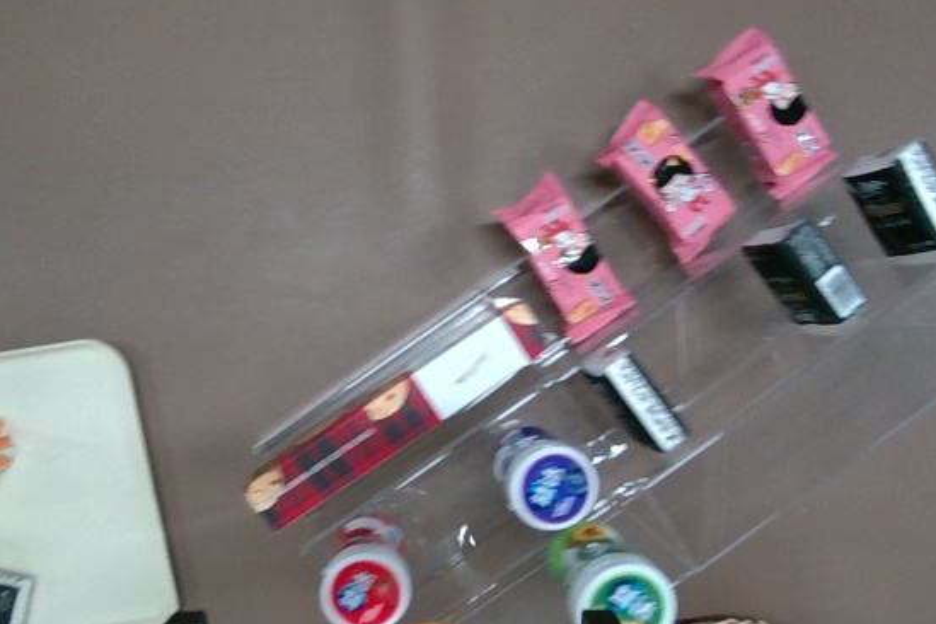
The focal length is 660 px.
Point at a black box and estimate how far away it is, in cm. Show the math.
Position in the image: (902, 195)
Endpoints: (881, 156), (933, 250)
Apparent span = √((933 - 881)² + (250 - 156)²) = 107 px
Real span ≈ 7.6 cm
Distance = focal length · real span / apparent span = 660 · 7.6 / 107 = 46.9 cm
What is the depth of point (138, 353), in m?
0.552
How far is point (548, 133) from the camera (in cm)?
55.3
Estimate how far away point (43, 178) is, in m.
0.531
